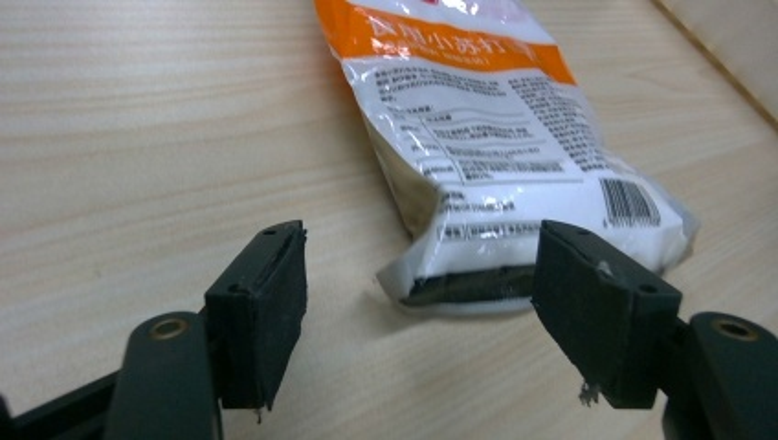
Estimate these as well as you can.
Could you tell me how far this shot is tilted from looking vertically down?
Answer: 35°.
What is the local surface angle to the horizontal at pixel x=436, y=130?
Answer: 7°.
